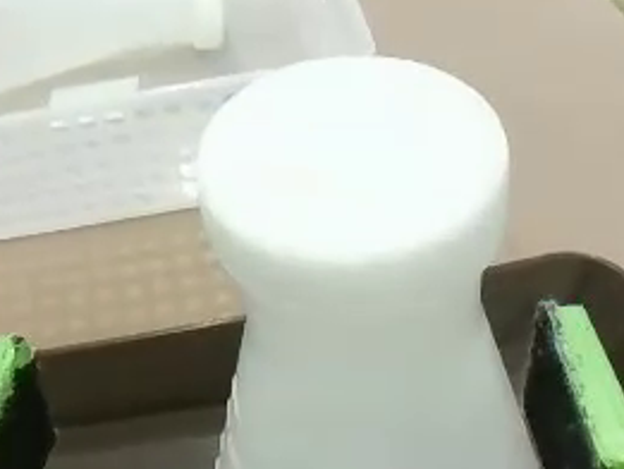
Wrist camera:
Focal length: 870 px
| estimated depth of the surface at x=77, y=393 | 30.5 centimetres. |
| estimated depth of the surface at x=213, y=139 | 14.5 centimetres. |
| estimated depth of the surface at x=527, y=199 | 37.7 centimetres. |
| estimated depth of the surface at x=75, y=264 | 37.2 centimetres. |
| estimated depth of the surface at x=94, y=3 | 42.4 centimetres. |
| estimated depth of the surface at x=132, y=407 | 30.9 centimetres. |
